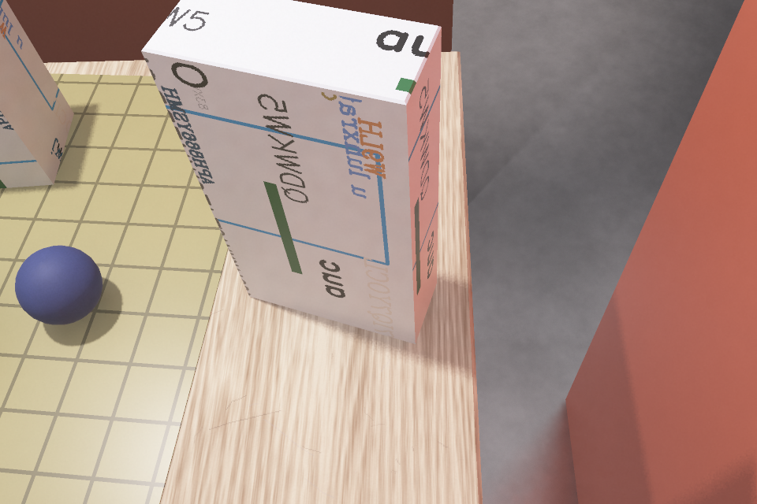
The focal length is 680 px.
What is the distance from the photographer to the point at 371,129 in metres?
0.215

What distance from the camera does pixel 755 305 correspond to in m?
0.413

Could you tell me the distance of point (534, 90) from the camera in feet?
4.355

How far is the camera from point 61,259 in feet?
1.081

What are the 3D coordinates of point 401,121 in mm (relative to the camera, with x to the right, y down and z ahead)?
(7, -40, 208)

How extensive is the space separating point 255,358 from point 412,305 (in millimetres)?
87

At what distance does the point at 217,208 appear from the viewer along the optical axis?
0.953 feet

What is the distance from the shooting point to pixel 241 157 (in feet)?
0.829

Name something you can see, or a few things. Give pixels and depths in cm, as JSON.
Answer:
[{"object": "ball", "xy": [58, 285], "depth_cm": 32.5}]

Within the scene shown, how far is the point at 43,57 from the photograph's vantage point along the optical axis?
2.865 feet

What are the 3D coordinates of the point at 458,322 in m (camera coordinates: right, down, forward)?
(0.040, 0.035, 0.341)

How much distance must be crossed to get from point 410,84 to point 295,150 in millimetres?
53

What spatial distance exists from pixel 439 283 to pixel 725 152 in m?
0.236

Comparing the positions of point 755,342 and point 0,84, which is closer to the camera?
point 0,84

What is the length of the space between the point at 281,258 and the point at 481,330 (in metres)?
0.778

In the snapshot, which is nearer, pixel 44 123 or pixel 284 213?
pixel 284 213

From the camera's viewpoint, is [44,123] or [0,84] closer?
[0,84]

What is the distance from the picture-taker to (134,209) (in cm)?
39.2
